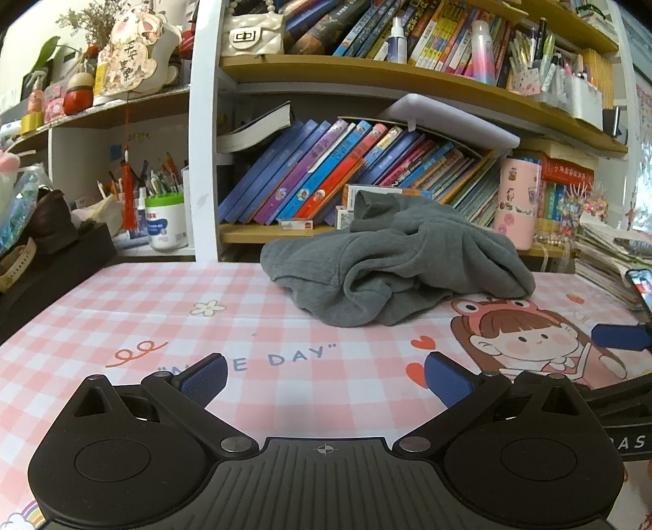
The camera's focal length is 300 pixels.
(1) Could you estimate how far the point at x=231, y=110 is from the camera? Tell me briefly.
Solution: Somewhere near 54.7 centimetres.
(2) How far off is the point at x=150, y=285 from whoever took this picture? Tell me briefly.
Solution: It's 36.6 centimetres away.
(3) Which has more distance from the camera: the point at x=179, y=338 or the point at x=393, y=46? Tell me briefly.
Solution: The point at x=393, y=46 is more distant.
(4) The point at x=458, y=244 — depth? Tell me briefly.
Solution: I'd say 29.5 centimetres.
